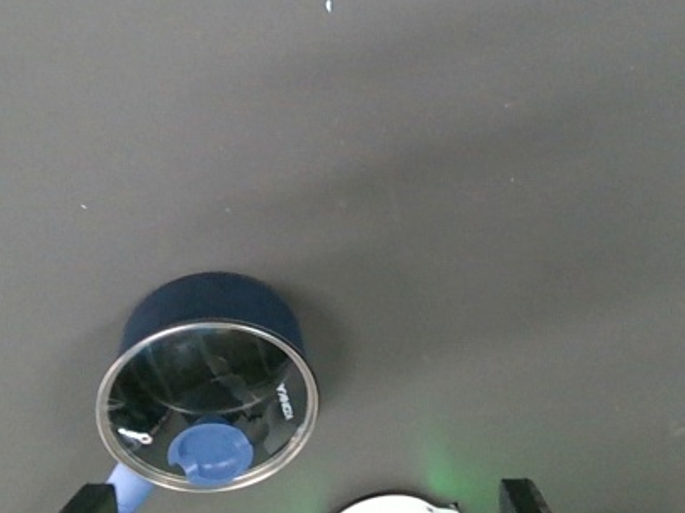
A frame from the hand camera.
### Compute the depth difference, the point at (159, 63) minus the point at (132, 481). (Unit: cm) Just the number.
-7.4

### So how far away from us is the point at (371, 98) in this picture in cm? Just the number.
50.4

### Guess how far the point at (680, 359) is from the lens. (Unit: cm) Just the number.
68.6

